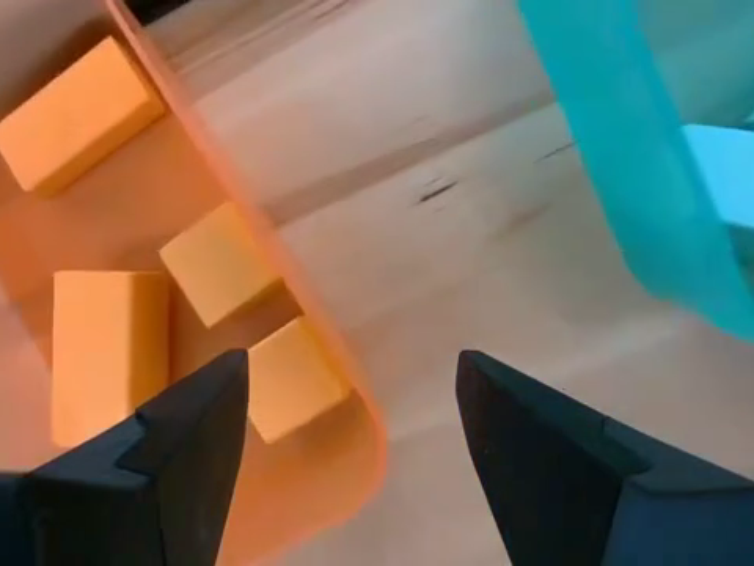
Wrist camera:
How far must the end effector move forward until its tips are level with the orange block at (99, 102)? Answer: 10.0 cm along the approach axis.
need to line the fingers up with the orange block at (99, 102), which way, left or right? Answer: Left, as far as I can tell.
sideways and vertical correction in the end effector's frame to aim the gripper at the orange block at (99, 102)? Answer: You'd move 8.9 cm to the left and 5.6 cm up.
